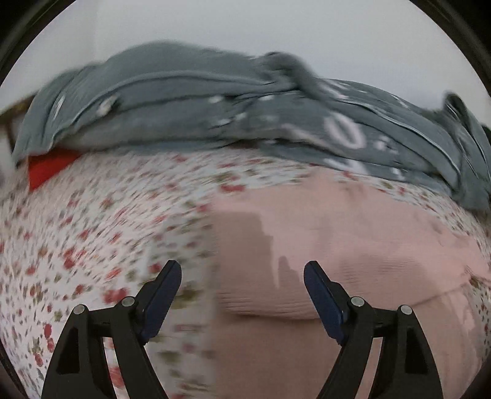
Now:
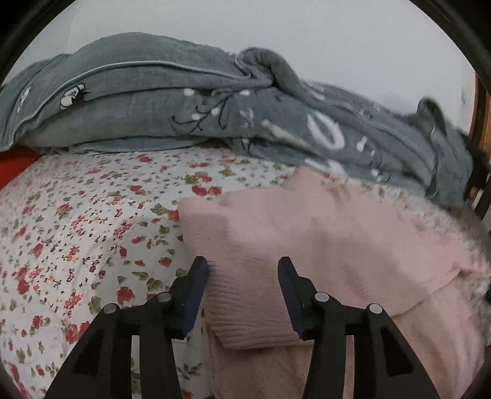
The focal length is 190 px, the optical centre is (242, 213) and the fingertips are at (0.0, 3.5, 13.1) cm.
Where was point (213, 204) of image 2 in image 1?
[237, 201]
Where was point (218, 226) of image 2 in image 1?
[240, 220]
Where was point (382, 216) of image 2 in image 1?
[397, 215]
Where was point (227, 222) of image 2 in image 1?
[249, 216]
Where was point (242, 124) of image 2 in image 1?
[265, 127]
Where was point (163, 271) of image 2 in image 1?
[189, 252]
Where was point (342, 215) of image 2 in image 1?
[356, 213]
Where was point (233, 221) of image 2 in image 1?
[255, 216]
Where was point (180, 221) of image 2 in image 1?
[207, 214]
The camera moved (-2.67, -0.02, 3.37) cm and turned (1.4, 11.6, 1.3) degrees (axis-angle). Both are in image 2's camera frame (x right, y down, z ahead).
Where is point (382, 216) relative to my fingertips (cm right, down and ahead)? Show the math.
In image 1: (397, 215)
Lens distortion: too large to triangulate
Depth by eye ≈ 24.8 cm
Right of the camera ≈ 23.0 cm
Down from the camera ≈ 0.5 cm
Offset = (right, down, depth) − fingertips = (23.0, 0.5, 24.8) − (0.0, 3.5, 13.1) = (23.0, -3.0, 11.7) cm
If I closed now, would that point be between the fingertips? no
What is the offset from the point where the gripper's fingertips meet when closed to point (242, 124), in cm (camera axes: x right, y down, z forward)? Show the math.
In image 1: (265, 127)
Lens distortion: too large to triangulate
Depth by eye ≈ 30.3 cm
Right of the camera ≈ 0.0 cm
Down from the camera ≈ -15.6 cm
Offset = (right, down, depth) − fingertips = (0.0, -15.6, 30.3) − (0.0, 3.5, 13.1) = (0.0, -19.1, 17.2) cm
If I closed now, would that point be between the fingertips? no
